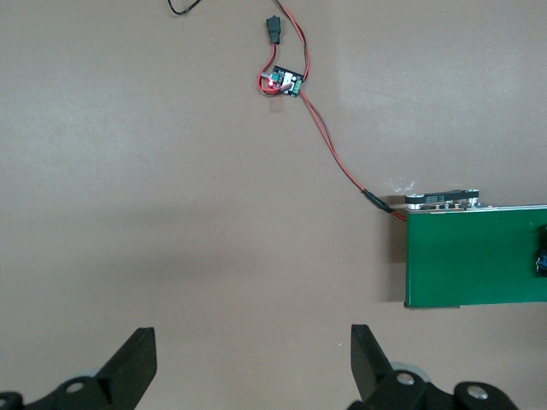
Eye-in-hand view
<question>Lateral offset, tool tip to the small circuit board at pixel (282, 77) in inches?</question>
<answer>right by 0.8</answer>
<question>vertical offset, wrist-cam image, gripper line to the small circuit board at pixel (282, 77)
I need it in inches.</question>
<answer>up by 9.3</answer>
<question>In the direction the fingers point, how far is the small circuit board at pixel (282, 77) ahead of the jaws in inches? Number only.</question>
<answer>14.8</answer>
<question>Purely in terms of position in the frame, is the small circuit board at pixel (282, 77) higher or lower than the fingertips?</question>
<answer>higher</answer>
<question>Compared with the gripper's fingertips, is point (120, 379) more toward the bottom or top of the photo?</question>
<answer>bottom</answer>
